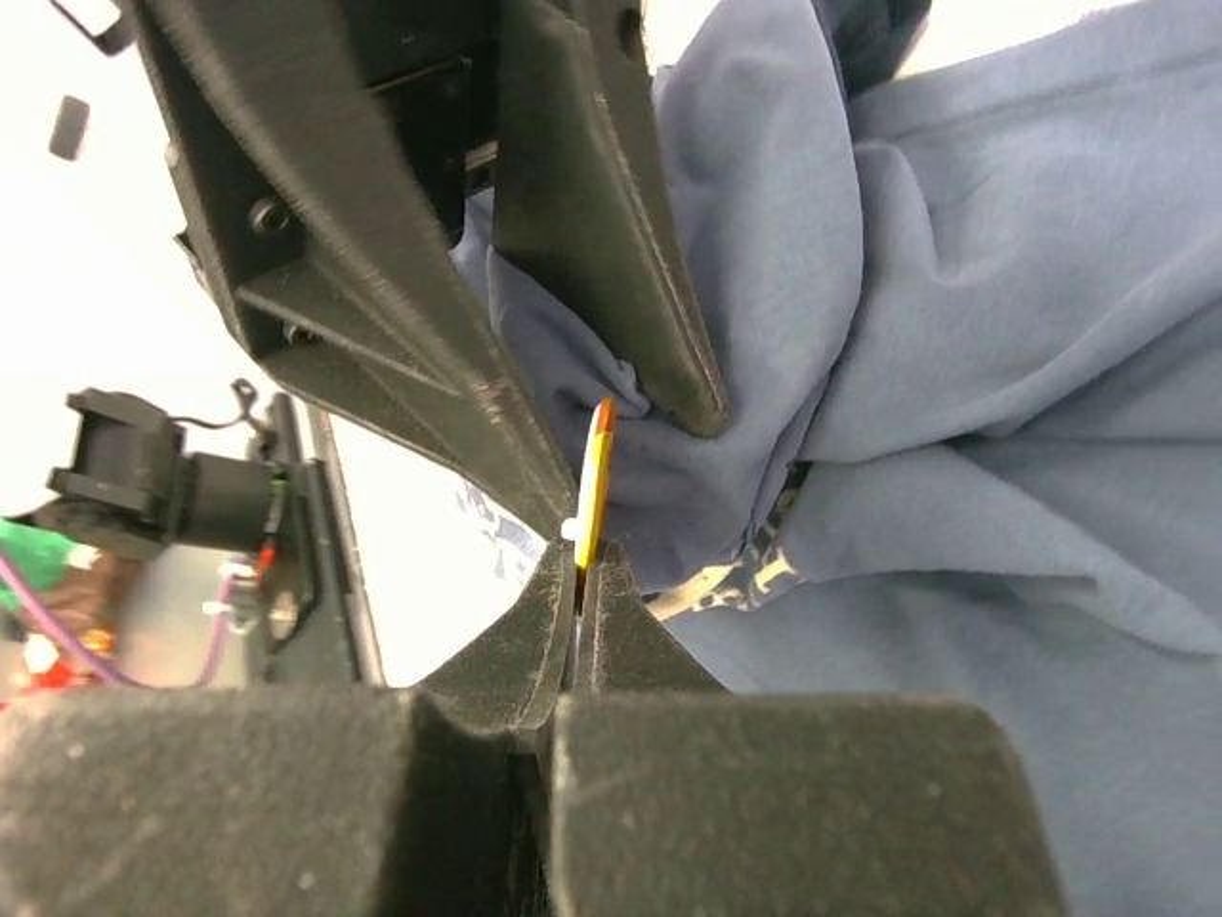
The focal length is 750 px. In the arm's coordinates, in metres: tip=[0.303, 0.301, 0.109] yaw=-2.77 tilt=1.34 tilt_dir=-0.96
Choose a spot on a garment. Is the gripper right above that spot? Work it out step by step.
Garment: at (957, 272)
Going straight down, the gripper lands at: (826, 612)
Offset right in the image ≈ 0.062 m
Offset up in the image ≈ 0.063 m
Image right, in the arm's axes = (cos(yaw), sin(yaw)) = (cos(-2.77), sin(-2.77)) = (-0.932, -0.363)
Image up, in the arm's axes = (-sin(yaw), cos(yaw)) = (0.363, -0.932)
Move = offset right × image right + offset up × image up = 0.062 × (-0.932, -0.363) + 0.063 × (0.363, -0.932) = (-0.035, -0.081) m
New position = tip + move = (0.303, 0.301) + (-0.035, -0.081) = (0.268, 0.220) m
Length of the move = √((-0.035)² + (-0.081)²) = 0.088 m
Lined up (within 0.02 m)? 0.088 ≥ 0.02, so no
